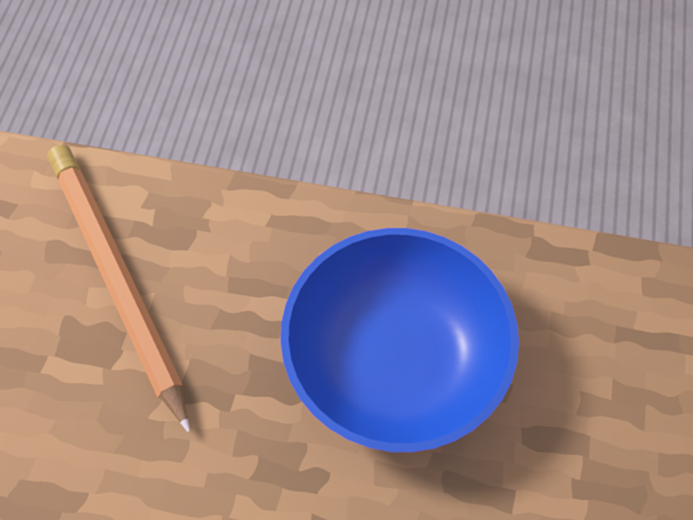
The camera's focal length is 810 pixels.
How far does the camera sit from the point at (398,25) in mm? A rough figure will do. 1580 mm.
Could you check which is nearer to the camera, the point at (250,87) or the pencil at (119,282)? The pencil at (119,282).
At what distance from the camera does the bowl at (399,340) appear in mm? A rough figure will do. 329 mm.
For my depth test, please say which of the point at (163,386) and the point at (463,197) is the farther object. The point at (463,197).
distance camera the point at (384,307)
(in mm) A rough figure will do. 335 mm.
I'm checking: the point at (471,369) further than 500 mm from the camera? Return a boolean. False
Can you measure the pencil at (119,282) to the bowl at (399,340) in mm? A rough figure will do. 117 mm.
